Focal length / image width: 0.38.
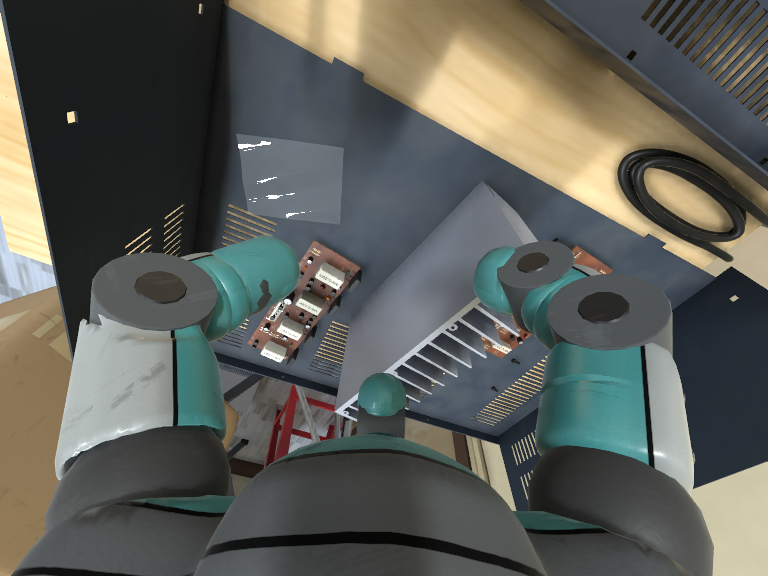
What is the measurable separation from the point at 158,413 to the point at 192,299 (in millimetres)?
27

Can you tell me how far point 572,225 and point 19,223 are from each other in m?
0.460

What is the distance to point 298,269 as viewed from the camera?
0.107 meters

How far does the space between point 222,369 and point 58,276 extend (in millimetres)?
1454

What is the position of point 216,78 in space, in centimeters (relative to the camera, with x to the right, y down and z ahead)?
(-10.6, -13.2, 20.0)

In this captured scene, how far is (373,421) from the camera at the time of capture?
0.139 meters

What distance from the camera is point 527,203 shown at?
9.58 inches

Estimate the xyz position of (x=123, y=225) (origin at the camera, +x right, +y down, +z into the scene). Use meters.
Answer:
(-0.139, -0.033, 0.169)

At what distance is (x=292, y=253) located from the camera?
0.345ft

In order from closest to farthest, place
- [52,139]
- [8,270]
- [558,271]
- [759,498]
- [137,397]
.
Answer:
[137,397]
[558,271]
[52,139]
[759,498]
[8,270]

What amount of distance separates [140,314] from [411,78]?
20.3 centimetres

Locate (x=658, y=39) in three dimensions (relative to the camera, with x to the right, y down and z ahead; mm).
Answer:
(151, -136, 174)

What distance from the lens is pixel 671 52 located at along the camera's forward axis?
0.177 metres

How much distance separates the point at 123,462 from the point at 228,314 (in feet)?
0.129

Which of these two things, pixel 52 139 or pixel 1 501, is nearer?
pixel 52 139

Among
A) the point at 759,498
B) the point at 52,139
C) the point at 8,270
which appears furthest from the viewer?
the point at 8,270

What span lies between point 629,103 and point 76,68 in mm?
283

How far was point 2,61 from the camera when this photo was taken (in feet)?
0.656

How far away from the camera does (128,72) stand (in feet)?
0.435

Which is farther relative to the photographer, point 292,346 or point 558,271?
point 292,346

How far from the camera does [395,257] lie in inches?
10.87

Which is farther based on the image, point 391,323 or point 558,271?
point 391,323

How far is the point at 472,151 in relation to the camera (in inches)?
8.73
